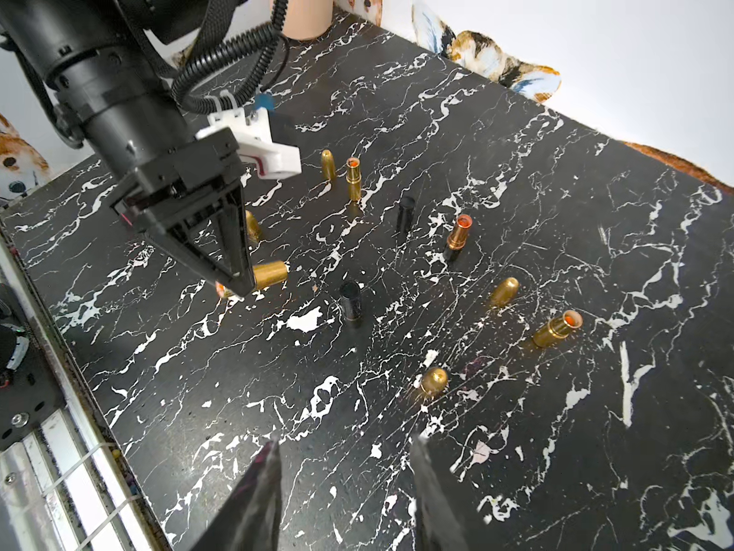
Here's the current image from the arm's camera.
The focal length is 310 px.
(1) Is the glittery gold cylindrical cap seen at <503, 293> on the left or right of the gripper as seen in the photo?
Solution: right
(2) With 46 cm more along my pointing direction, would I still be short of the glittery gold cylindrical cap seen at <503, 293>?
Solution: no
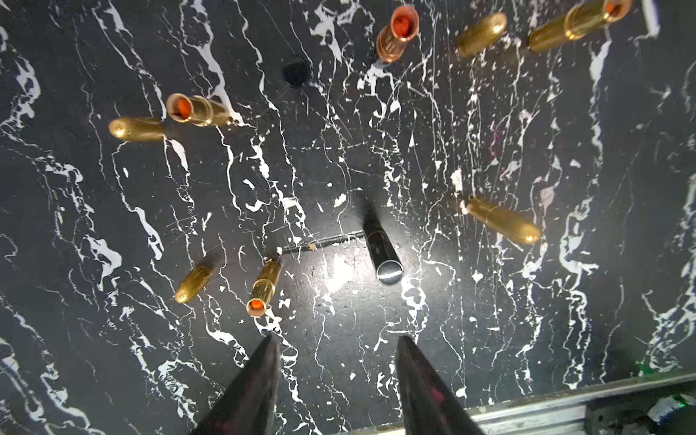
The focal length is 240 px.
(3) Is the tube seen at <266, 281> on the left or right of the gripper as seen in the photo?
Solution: left
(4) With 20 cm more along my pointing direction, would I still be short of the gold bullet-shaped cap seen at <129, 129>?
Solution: no
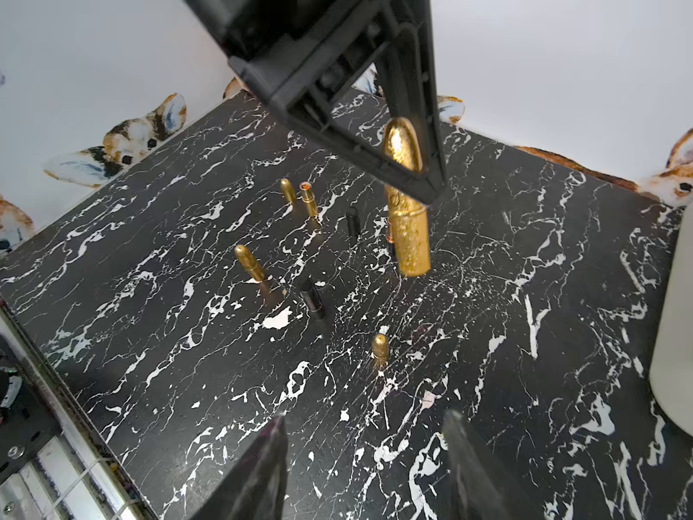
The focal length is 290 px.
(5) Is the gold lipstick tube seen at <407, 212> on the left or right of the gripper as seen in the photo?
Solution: right
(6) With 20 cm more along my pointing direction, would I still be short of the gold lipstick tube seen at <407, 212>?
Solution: no
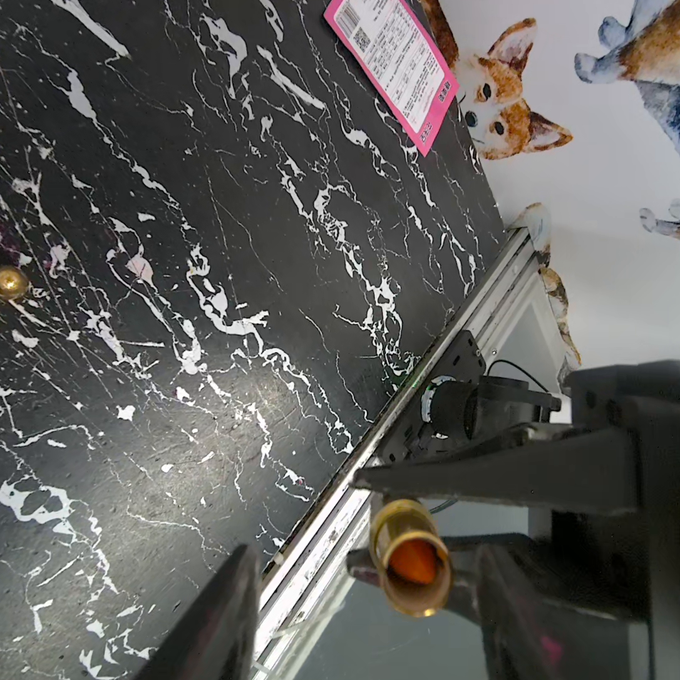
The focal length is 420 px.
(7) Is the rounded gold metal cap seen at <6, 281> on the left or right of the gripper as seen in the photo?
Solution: left
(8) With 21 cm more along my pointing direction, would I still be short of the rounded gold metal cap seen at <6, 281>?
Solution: no
